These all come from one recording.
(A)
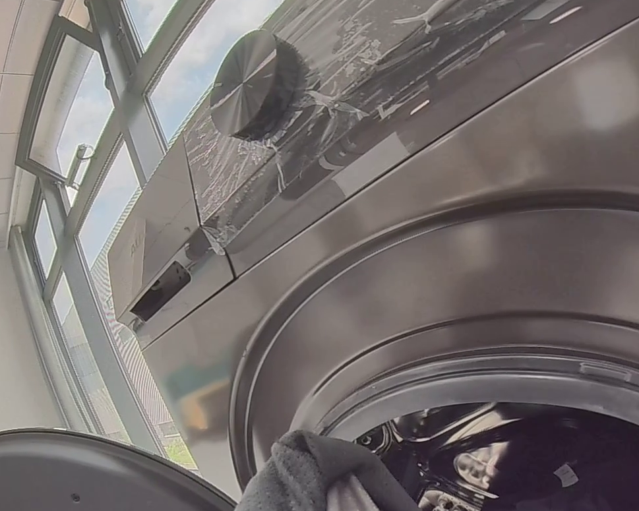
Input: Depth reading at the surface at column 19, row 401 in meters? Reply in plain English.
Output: Roughly 2.40 metres.
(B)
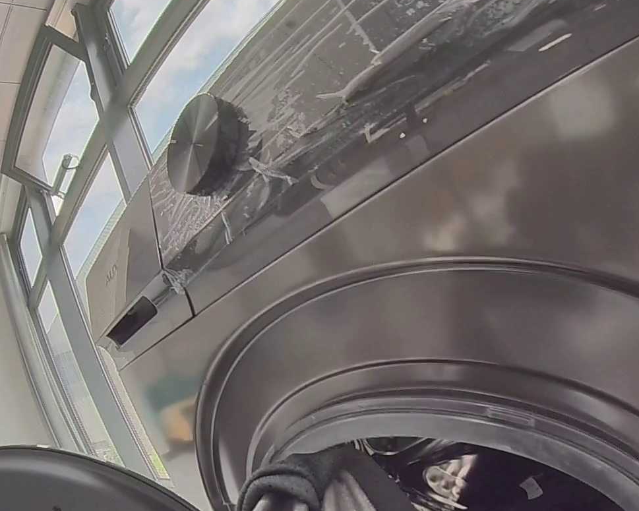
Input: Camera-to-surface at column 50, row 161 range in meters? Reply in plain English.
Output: Its depth is about 2.22 metres.
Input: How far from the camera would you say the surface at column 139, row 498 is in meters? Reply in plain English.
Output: 0.24 metres.
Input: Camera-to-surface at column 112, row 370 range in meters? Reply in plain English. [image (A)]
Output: Looks like 2.15 metres.
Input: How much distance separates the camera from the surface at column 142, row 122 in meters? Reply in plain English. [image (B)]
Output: About 1.56 metres.
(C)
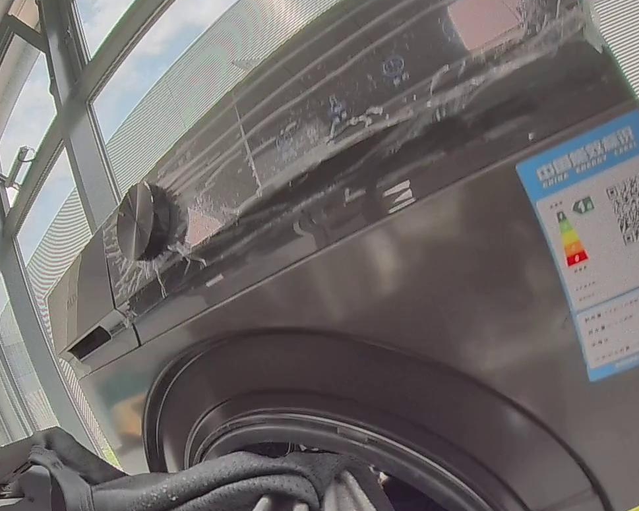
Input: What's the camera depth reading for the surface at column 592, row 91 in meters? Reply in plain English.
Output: It's roughly 0.12 metres from the lens.
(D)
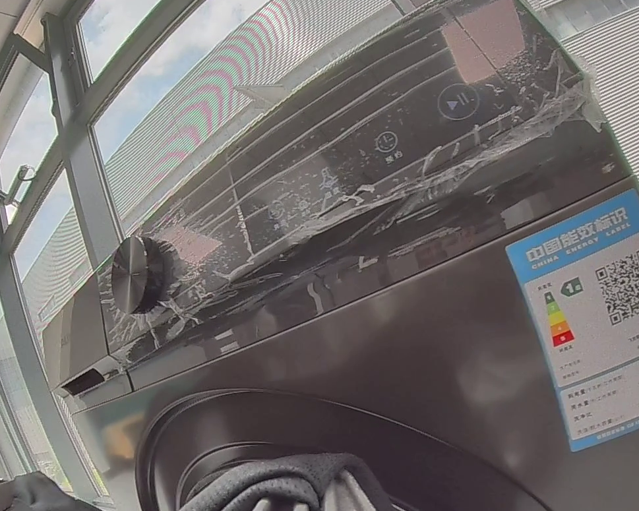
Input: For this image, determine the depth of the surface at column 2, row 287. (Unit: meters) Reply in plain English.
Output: Depth: 2.03 metres.
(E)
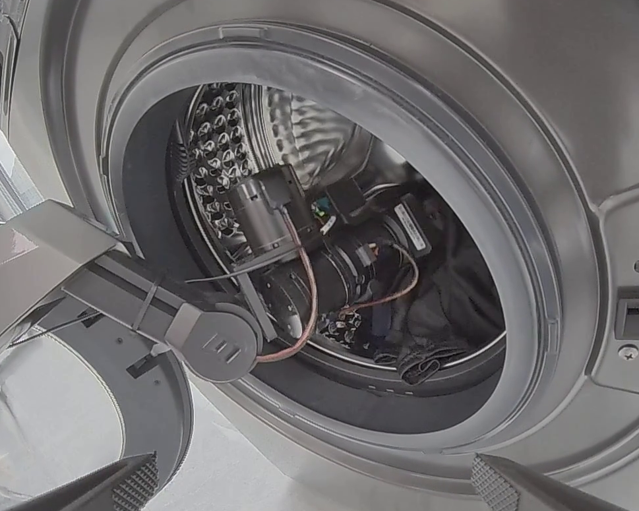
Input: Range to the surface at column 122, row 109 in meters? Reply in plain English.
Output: Estimated at 0.17 metres.
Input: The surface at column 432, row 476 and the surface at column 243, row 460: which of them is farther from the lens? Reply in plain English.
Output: Looks like the surface at column 243, row 460.
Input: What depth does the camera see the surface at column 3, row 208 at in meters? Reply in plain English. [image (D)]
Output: Around 2.13 metres.
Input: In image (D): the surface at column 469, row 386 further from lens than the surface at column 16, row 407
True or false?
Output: False.
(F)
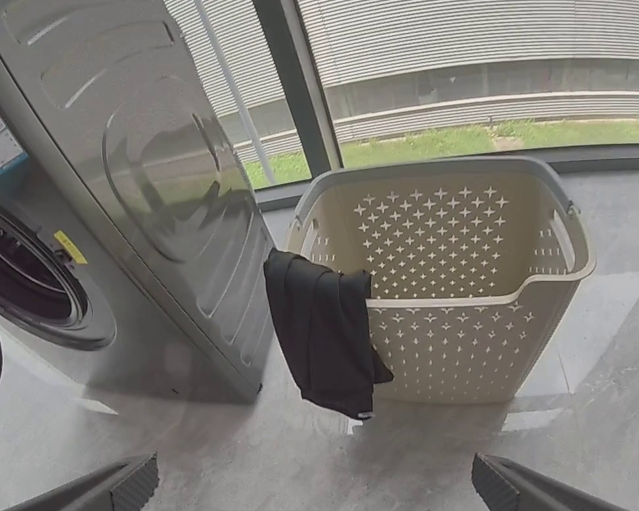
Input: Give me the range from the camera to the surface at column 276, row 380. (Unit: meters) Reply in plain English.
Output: Close to 0.71 metres.
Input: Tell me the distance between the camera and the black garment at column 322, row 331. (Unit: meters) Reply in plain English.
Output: Approximately 0.40 metres.
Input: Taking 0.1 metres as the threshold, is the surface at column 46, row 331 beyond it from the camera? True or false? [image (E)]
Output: True.
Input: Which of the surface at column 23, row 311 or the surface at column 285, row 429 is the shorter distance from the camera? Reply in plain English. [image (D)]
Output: Closer: the surface at column 285, row 429
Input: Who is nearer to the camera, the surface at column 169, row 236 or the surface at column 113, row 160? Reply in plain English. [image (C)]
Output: Pretty sure it's the surface at column 169, row 236.
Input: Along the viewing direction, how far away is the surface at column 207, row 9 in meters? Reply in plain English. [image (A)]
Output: That's 1.28 metres.
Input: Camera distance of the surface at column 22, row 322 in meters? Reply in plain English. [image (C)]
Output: The surface at column 22, row 322 sits about 1.99 metres away.
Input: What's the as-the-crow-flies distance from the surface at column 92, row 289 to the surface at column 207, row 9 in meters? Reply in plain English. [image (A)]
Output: ~2.10 metres
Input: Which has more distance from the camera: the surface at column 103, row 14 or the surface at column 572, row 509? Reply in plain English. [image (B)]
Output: The surface at column 103, row 14 is the more distant one.
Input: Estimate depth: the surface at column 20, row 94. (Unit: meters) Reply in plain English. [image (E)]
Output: That's 0.21 metres.
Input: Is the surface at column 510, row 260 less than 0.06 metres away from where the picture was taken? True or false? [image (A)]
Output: False.
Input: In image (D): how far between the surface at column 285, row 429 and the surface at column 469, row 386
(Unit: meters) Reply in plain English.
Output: Approximately 0.13 metres.
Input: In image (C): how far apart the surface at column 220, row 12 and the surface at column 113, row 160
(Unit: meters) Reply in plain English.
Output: They're about 0.84 metres apart.
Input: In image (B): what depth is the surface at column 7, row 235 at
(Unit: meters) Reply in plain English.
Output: I'd say 2.98 metres.
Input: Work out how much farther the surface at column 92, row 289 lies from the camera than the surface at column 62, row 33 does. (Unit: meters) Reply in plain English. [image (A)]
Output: Estimated 0.78 metres.
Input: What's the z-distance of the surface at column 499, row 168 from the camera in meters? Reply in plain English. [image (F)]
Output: It's 0.49 metres away.
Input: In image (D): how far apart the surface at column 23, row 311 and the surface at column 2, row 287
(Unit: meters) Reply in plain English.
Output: roughly 0.32 metres
